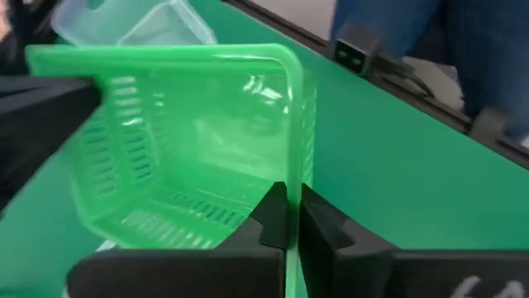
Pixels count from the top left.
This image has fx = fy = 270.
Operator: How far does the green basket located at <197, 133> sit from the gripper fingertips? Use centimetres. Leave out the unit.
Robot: 9.9
